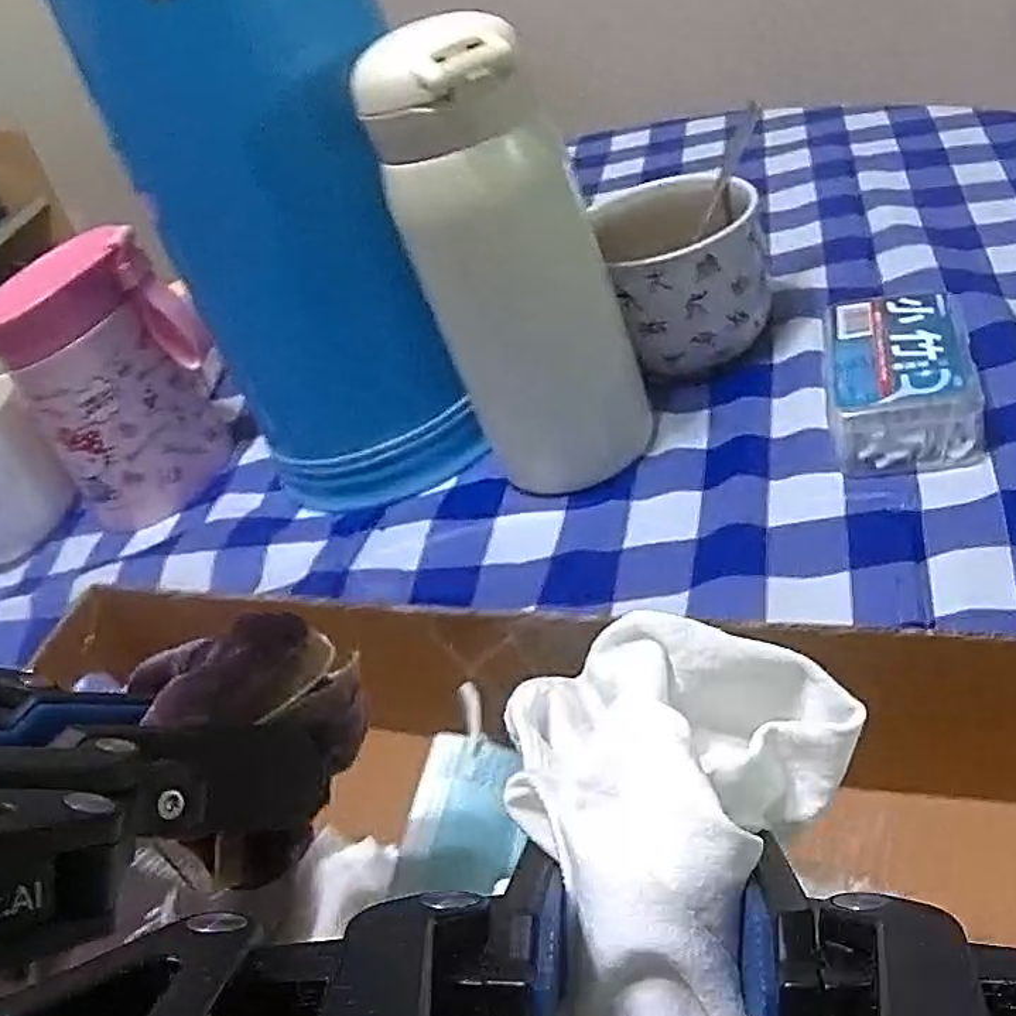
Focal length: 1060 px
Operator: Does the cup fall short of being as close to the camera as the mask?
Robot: yes
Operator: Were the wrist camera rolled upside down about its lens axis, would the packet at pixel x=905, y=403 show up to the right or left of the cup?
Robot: left
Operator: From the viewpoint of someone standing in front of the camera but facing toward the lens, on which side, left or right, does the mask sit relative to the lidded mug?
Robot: left
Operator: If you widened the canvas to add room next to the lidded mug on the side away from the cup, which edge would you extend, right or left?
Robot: left
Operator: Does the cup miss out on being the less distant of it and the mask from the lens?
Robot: yes
